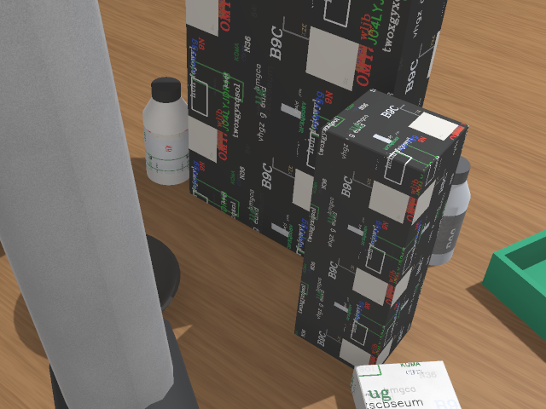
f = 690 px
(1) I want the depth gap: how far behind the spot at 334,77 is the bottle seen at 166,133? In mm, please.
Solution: 163mm.
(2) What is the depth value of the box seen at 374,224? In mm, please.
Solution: 476mm.
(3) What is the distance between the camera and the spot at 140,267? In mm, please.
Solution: 299mm.
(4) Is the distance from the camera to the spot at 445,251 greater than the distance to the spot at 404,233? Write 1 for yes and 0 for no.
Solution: 1
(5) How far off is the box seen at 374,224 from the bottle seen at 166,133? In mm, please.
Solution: 300mm.
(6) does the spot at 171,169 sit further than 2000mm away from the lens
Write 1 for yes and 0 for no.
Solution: 0
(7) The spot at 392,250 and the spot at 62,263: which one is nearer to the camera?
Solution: The spot at 62,263.
